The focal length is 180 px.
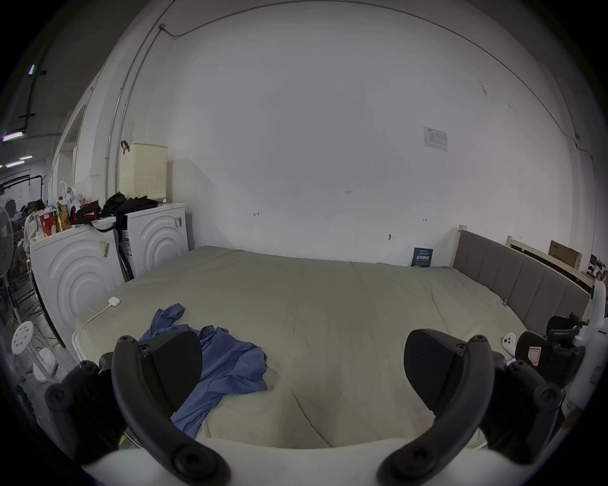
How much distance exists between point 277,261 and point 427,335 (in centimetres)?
108.3

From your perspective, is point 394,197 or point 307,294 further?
point 394,197

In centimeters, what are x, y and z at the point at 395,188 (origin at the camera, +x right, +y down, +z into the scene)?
(63.6, -38.9, 111.8)

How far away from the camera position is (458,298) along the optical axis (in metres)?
0.673

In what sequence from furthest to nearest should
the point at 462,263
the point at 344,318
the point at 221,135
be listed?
1. the point at 221,135
2. the point at 462,263
3. the point at 344,318

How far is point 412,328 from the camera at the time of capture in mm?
539

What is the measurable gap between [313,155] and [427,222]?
3.184 feet

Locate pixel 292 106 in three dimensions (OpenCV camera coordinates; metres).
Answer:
(-0.083, -0.987, 1.053)

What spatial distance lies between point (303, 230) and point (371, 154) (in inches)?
28.47

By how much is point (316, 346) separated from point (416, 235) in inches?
44.20

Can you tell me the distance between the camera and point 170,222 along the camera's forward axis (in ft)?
3.508

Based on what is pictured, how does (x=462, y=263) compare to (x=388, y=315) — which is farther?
(x=462, y=263)

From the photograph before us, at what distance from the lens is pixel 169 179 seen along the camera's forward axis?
131.7cm

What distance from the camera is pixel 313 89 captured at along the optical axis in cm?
99.3

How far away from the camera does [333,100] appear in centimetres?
100.3

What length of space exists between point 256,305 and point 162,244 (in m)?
0.905

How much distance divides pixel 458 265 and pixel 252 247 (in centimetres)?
158.7

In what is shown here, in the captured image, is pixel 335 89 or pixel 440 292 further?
pixel 335 89

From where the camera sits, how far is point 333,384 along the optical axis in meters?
0.351

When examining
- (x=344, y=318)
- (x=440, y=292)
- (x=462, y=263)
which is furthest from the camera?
(x=462, y=263)

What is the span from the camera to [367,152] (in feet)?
3.544

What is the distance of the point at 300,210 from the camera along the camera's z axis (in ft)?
4.079

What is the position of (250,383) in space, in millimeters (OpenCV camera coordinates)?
(-123, 322, 321)
